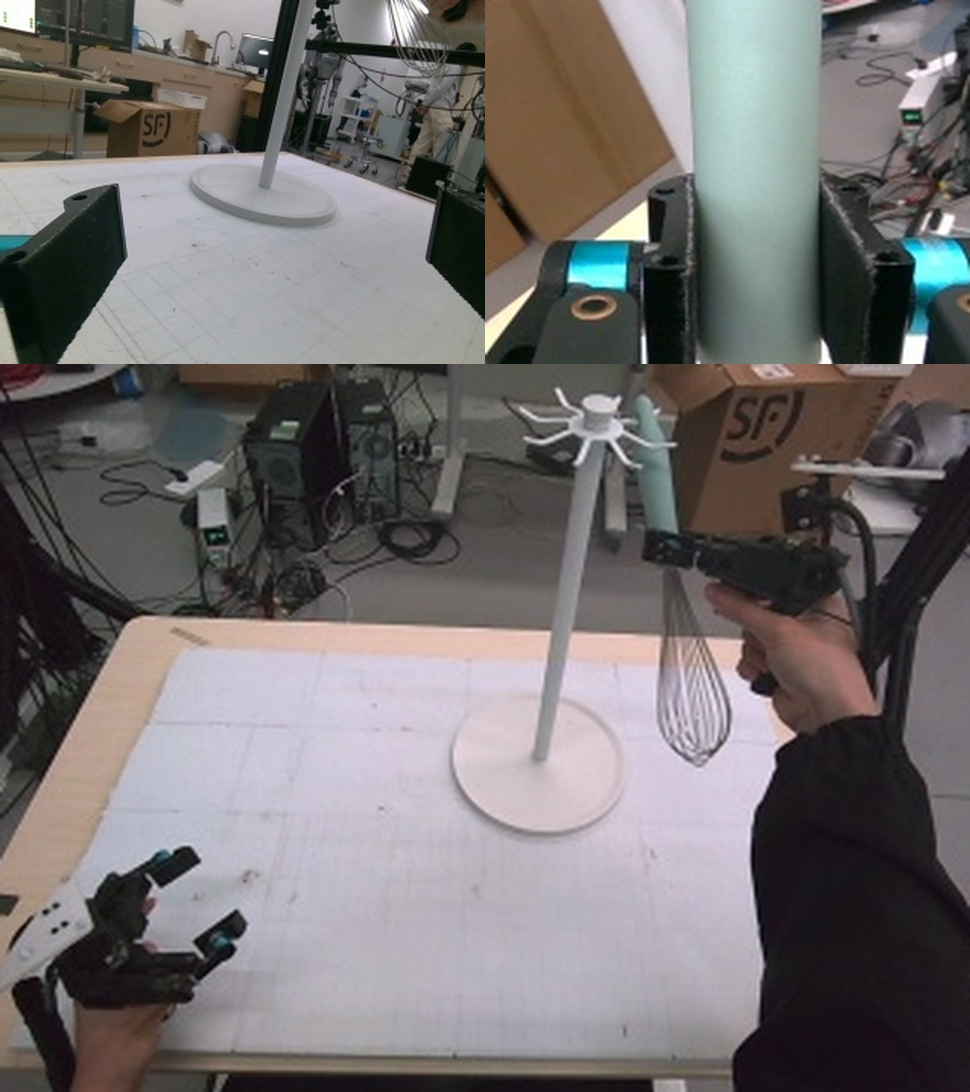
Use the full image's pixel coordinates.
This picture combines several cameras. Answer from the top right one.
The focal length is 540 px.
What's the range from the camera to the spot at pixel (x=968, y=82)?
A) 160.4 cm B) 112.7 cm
A)
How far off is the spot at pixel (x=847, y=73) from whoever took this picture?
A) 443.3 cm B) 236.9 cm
B)
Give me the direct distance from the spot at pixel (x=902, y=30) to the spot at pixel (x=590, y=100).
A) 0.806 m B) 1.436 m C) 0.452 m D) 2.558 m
B)
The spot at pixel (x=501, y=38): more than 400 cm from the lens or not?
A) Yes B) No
B)
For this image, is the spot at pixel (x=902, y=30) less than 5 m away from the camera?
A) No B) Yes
B)
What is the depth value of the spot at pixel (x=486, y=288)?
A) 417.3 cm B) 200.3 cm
B)
